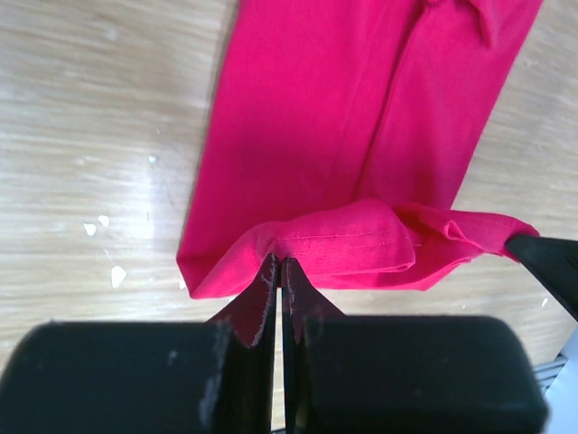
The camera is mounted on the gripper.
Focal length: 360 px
**Which one is closer up, the point at x=227, y=217 or the point at x=215, y=108?
(A) the point at x=227, y=217
(B) the point at x=215, y=108**
B

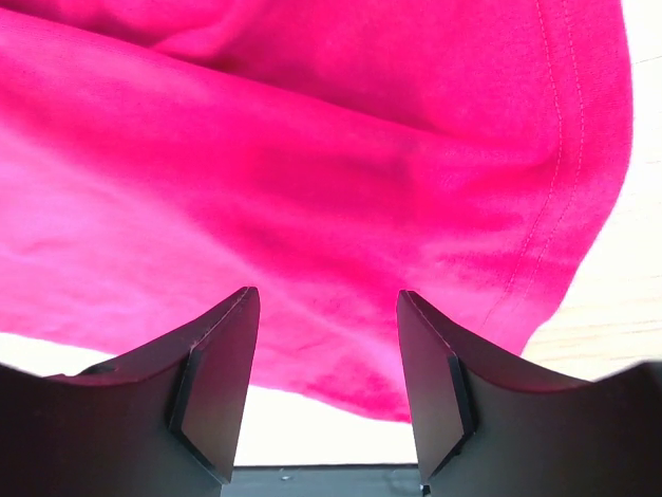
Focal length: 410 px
**Which one is closer up, the point at x=199, y=461 or the point at x=527, y=319?
(A) the point at x=527, y=319
(B) the point at x=199, y=461**
B

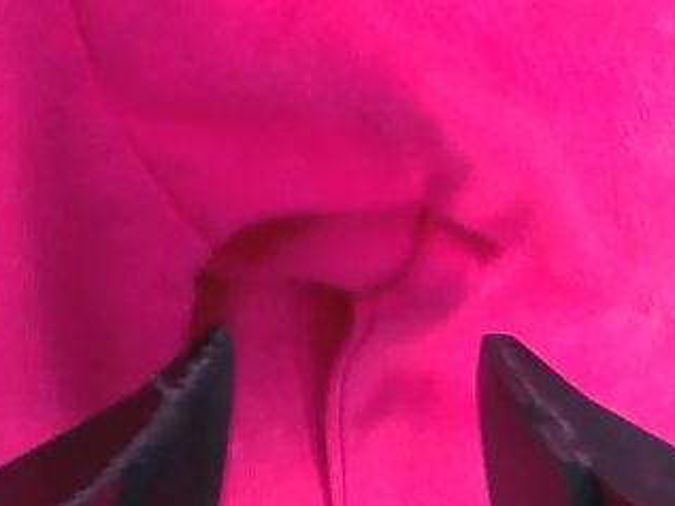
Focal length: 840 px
**Which one is closer up, the point at x=392, y=407 or the point at x=171, y=166?
(A) the point at x=392, y=407
(B) the point at x=171, y=166**
B

